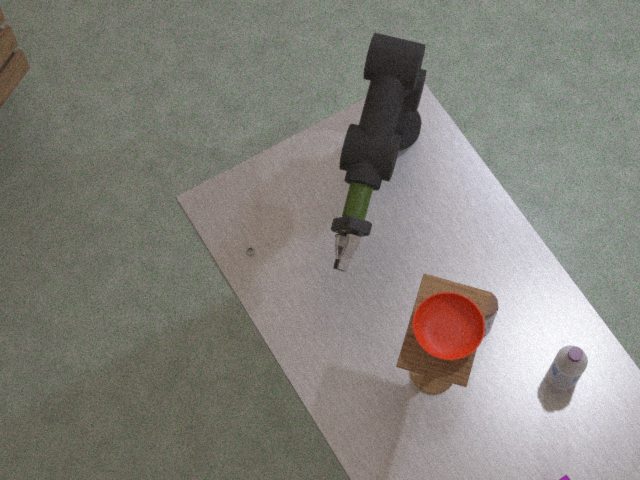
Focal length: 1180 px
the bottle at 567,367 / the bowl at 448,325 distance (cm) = 31
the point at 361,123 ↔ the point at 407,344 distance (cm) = 46
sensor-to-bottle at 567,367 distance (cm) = 245
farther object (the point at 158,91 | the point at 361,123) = point at 158,91
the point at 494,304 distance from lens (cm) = 249
